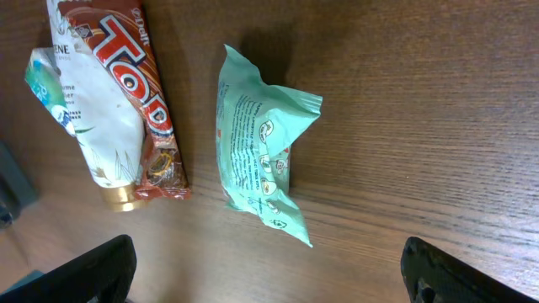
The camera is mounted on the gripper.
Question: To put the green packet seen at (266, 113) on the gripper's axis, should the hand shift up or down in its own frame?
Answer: up

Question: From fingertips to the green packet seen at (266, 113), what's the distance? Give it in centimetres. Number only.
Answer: 6.6

